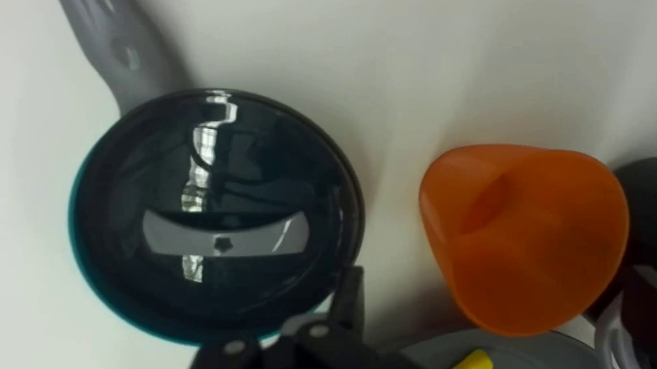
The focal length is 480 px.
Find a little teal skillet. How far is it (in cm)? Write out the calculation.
Pixel: (217, 210)
Edges: (82, 166), (339, 149)
Span in pixels = sqrt((339 - 82)**2 + (166 - 149)**2) = 258 px
True span ~ 9.9 cm
Depth = focal length * true span / span in pixels = 480 * 9.9 / 258 = 18.4 cm
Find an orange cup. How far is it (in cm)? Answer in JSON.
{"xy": [523, 205], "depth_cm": 25.3}
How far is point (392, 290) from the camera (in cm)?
27.1
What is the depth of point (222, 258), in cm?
21.2
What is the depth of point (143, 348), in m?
0.245
